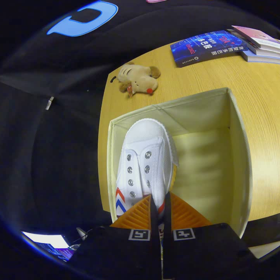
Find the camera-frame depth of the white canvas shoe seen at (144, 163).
Approx. 14.5 cm
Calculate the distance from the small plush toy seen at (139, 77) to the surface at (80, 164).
Approx. 79.3 cm
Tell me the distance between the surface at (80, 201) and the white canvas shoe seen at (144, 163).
Approx. 94.0 cm
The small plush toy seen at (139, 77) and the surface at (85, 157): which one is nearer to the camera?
The small plush toy seen at (139, 77)
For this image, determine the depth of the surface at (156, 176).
Approx. 13.1 cm
